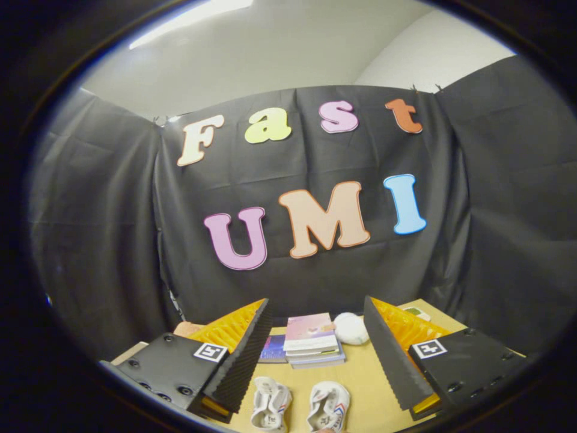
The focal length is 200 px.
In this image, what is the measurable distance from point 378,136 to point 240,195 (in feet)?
2.48

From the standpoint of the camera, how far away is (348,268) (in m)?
0.82

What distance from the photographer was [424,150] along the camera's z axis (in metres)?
0.81

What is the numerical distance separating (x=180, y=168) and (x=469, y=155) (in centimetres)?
157.4

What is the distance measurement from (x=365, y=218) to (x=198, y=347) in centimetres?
86.0

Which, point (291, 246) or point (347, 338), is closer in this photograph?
point (347, 338)

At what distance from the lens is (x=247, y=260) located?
885 mm

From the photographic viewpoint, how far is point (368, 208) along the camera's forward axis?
83.3cm

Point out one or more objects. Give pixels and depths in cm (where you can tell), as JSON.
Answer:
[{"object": "wooden table", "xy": [364, 379]}, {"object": "darker book", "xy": [274, 350], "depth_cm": 51.1}]

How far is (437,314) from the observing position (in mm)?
507

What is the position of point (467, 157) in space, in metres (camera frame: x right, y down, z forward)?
(0.925, -0.384, 0.681)

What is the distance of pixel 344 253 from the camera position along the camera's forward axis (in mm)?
829

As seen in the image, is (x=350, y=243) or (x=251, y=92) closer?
(x=350, y=243)

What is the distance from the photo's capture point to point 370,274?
0.80 metres

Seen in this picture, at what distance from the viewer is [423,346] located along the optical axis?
53 mm

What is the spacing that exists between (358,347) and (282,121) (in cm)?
118.1

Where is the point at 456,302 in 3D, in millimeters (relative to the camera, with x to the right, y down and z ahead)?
(906, 553, 690)

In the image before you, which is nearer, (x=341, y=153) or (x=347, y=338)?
(x=347, y=338)
